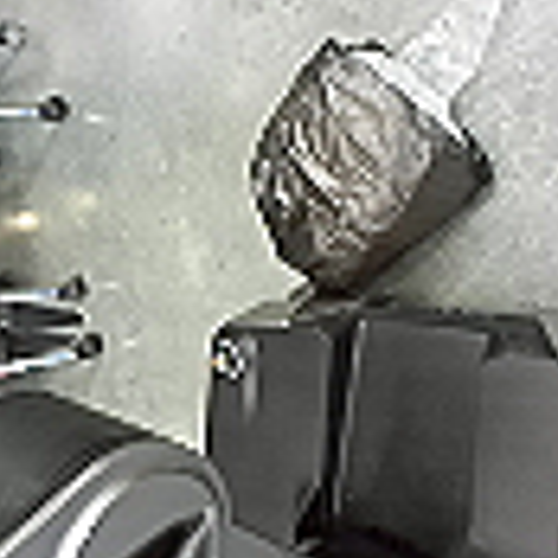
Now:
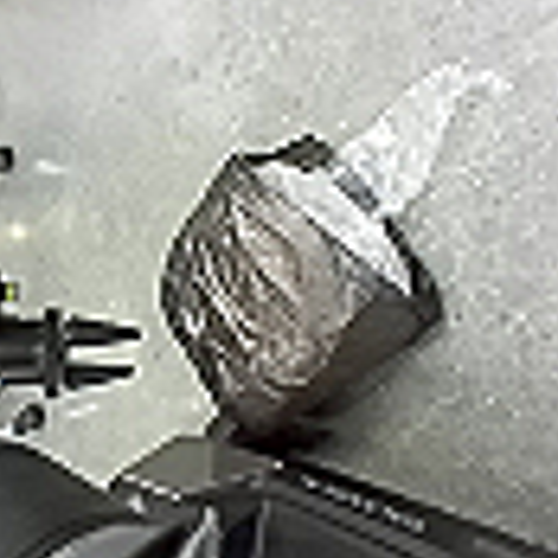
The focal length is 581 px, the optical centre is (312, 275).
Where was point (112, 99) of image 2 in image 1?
[172, 39]
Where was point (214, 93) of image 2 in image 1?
[274, 21]
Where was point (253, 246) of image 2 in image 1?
[343, 114]
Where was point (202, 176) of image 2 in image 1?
[270, 93]
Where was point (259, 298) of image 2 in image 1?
[347, 160]
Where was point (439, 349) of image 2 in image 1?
[489, 210]
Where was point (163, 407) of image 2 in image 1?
[228, 310]
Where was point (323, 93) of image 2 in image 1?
[381, 6]
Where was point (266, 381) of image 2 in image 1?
[353, 231]
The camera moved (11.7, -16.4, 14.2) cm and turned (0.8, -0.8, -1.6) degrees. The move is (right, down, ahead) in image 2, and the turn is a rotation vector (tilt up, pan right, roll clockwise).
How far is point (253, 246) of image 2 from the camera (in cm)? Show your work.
Match in image 1: (343, 114)
Lens distortion: small
Corrected for the turn = (343, 114) rotated by (-0.8, 0.8, 1.6) degrees = (355, 124)
Parallax in y = 124 - 246 = -122 px
Pixels from centre = 124 - 275 = -151 px
Depth = (focal length × move down - pixels from centre × move ahead) / parallax = (581 × (-16.4) - (-151) × 14.2) / (-122) = (-9528.4 - (-2144.2)) / (-122) = -7384.2 / (-122) = 60.5 cm
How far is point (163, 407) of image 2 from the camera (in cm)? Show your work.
Match in image 1: (228, 310)
Lens distortion: small
Corrected for the turn = (228, 310) rotated by (-0.8, 0.8, 1.6) degrees = (235, 316)
Parallax in y = 316 - 407 = -91 px
Pixels from centre = 316 - 275 = 41 px
Depth = (focal length × move down - pixels from centre × move ahead) / parallax = (581 × (-16.4) - 41 × 14.2) / (-91) = (-9528.4 - 582.2) / (-91) = -10110.6 / (-91) = 111.1 cm
